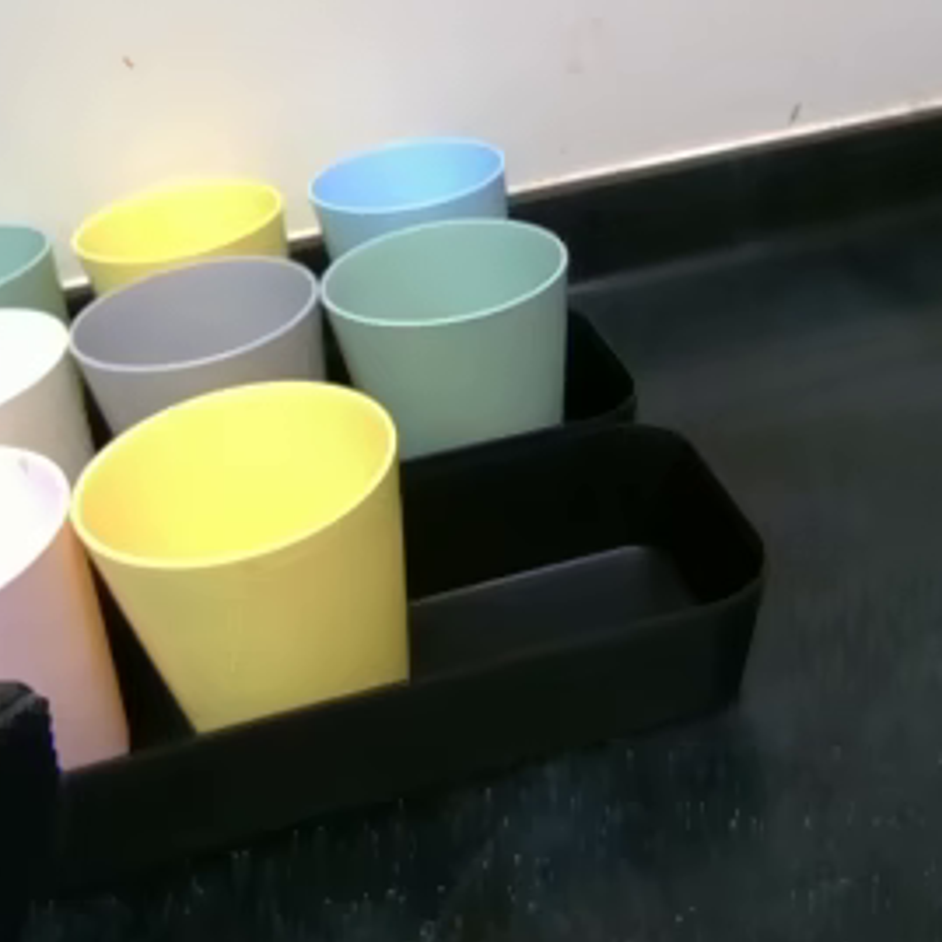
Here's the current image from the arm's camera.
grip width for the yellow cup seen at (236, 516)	2.5 in
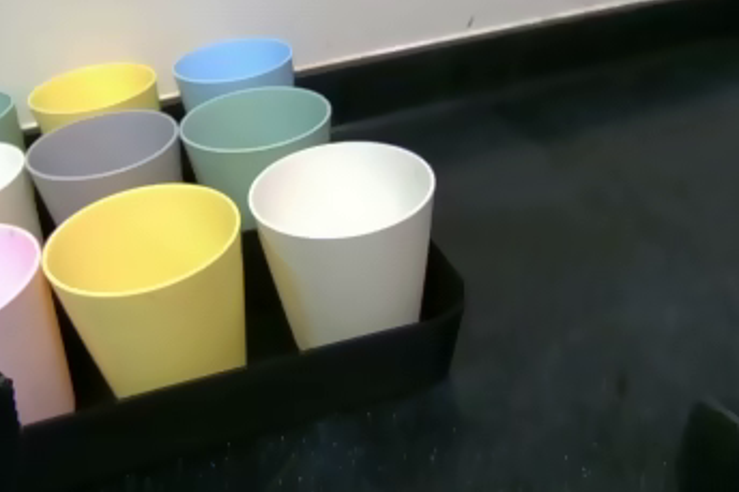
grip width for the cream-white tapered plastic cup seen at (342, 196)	2.5 in
